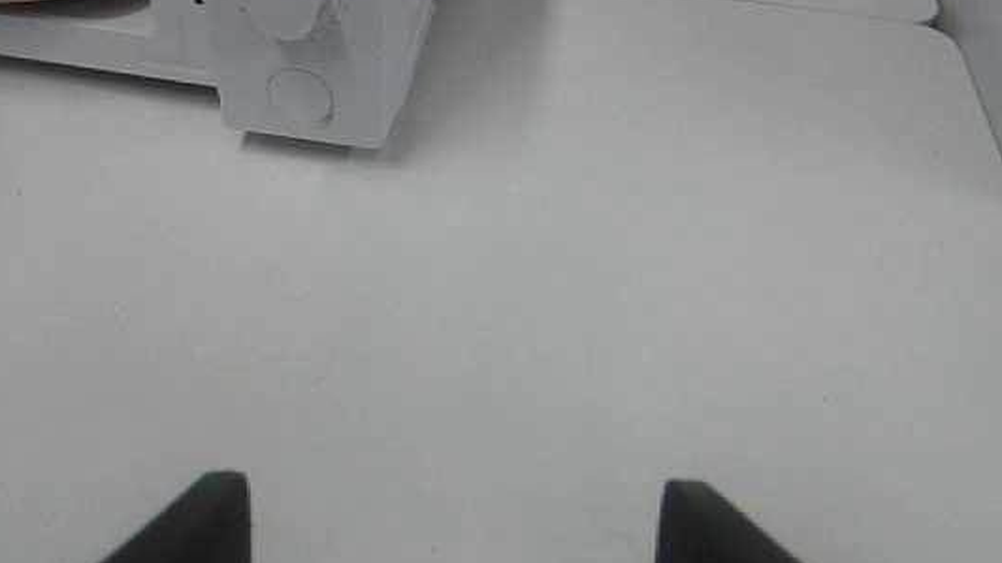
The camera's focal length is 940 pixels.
[request] In the real world, how wide is the round button seen at 300,96, in cm?
[reply] 3.3 centimetres
[request] Estimate depth: the round button seen at 300,96. Report lengths in cm.
[reply] 49.2 centimetres
